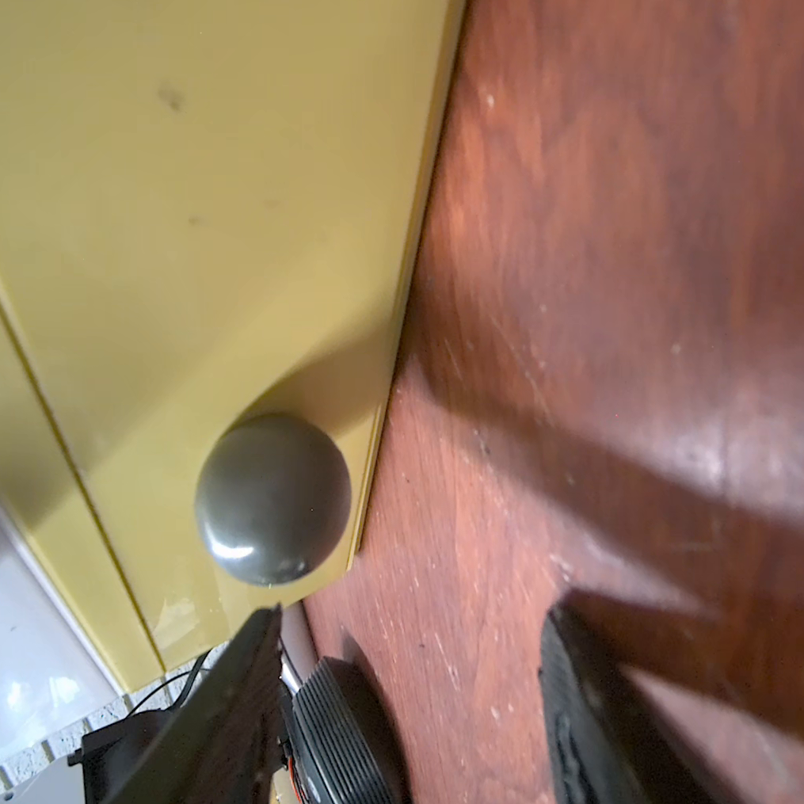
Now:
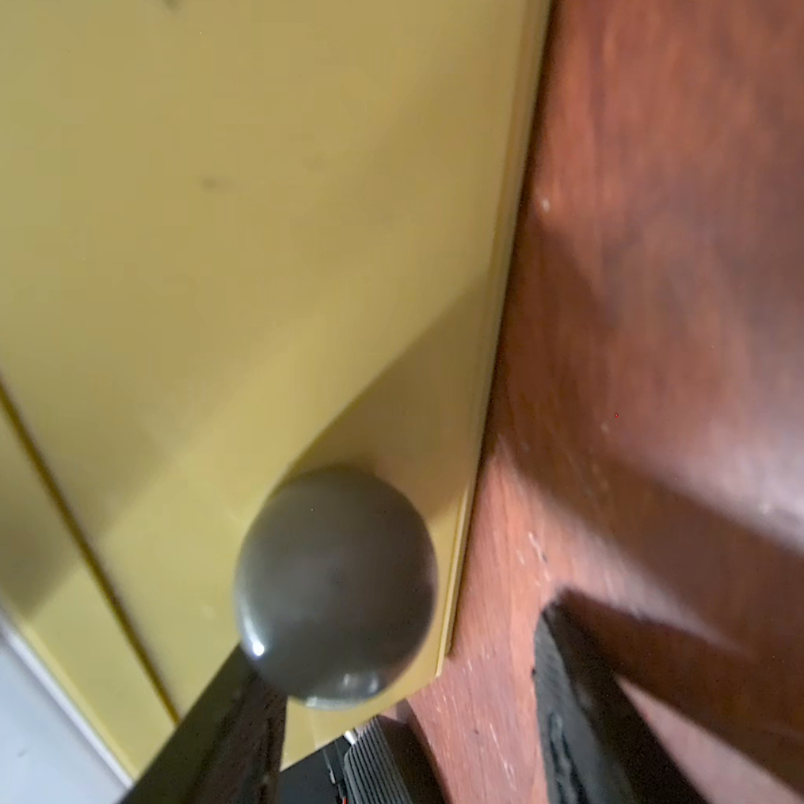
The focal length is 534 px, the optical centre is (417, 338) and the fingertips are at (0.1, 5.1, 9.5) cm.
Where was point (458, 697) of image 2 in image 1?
[403, 615]
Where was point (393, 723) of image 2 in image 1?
[341, 663]
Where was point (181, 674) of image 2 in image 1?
[143, 573]
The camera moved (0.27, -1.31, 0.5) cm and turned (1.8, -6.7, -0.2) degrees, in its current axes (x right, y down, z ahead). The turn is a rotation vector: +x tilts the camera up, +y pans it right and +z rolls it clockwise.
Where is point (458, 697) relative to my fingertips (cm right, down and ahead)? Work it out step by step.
Match in image 1: (403, 615)
Lens distortion: small
With the camera's turn undone = (403, 615) rotated by (-1.8, 6.7, 0.2) degrees = (465, 638)
Parallax in y = 638 − 697 = -59 px
Pixels from centre = 638 − 338 = 300 px
Depth = (focal length × move down − pixels from centre × move ahead) ÷ parallax = (534 × (-1.31) − 300 × 0.5) ÷ (-59) = (-699.54 − 150) ÷ (-59) = -849.54 ÷ (-59) = 14.4 cm
Right of the camera ≈ 1.1 cm
Down from the camera ≈ 9.0 cm
Offset = (right, down, depth) − fingertips = (1.1, 9.0, 14.4) − (0.1, 5.1, 9.5) = (1.0, 3.9, 4.9) cm
Between the fingers? no
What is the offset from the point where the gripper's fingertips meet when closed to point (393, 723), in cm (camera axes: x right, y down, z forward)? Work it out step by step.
Match in image 1: (341, 663)
Lens distortion: small
With the camera's turn undone = (341, 663) rotated by (-1.8, 6.7, 0.2) degrees = (402, 683)
Parallax in y = 683 − 723 = -40 px
Pixels from centre = 683 − 338 = 345 px
Depth = (focal length × move down − pixels from centre × move ahead) ÷ parallax = (534 × (-1.31) − 345 × 0.5) ÷ (-40) = (-699.54 − 172.5) ÷ (-40) = -872.04 ÷ (-40) = 21.8 cm
Right of the camera ≈ -1.0 cm
Down from the camera ≈ 14.7 cm
Offset = (right, down, depth) − fingertips = (-1.0, 14.7, 21.8) − (0.1, 5.1, 9.5) = (-1.1, 9.6, 12.3) cm
Between the fingers? no
